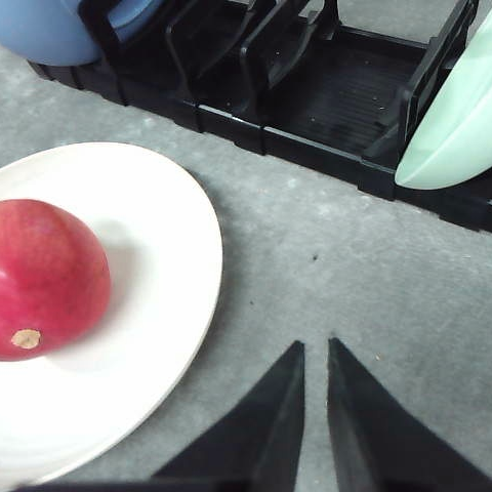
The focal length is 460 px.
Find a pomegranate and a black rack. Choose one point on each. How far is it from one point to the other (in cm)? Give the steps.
Pomegranate: at (45, 277), depth ≈ 20.7 cm
Black rack: at (328, 96), depth ≈ 31.7 cm
Offset across the image ≈ 17.3 cm
Depth offset = 31.7 - 20.7 = 11.0 cm
Distance = √(offset across the image² + depth offset²) = √(17.3² + 11.0²) = 20.5 cm
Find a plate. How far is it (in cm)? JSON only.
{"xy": [52, 410], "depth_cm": 23.7}
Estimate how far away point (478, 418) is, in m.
0.211
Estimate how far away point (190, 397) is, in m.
0.234
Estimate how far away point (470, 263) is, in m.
0.249
